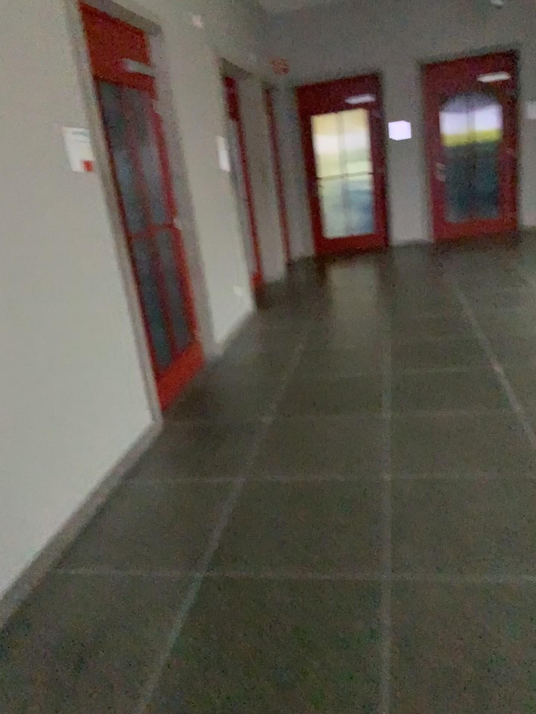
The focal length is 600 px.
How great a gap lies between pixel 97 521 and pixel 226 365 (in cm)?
207

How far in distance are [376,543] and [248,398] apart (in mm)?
1736

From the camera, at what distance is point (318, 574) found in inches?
84.1

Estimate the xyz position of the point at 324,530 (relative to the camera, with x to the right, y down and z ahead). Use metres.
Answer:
(0.23, 0.73, 2.39)

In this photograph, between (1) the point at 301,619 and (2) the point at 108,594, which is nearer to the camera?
(1) the point at 301,619

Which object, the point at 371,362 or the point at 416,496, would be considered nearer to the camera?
the point at 416,496

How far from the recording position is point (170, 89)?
4258 mm

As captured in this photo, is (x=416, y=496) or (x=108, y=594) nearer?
(x=108, y=594)

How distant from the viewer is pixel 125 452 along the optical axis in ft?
10.3

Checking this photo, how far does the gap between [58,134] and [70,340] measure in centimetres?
94

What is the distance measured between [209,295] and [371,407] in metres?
1.84

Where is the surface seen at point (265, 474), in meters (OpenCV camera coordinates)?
(-0.01, 0.61, 2.88)

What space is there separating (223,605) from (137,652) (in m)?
0.32

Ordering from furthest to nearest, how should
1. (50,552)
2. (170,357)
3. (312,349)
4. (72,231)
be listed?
(312,349)
(170,357)
(72,231)
(50,552)

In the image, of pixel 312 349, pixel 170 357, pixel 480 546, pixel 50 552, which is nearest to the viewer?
pixel 480 546

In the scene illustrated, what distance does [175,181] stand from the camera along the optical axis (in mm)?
4281

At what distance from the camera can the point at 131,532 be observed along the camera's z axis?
2537 mm

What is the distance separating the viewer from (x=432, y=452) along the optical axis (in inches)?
114

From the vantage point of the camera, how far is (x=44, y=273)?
2533 millimetres

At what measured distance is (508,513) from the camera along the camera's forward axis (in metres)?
2.35

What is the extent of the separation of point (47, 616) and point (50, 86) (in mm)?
2202

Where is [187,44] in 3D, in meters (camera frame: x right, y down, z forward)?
(-0.62, -2.36, 4.61)

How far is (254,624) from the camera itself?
1.94 meters
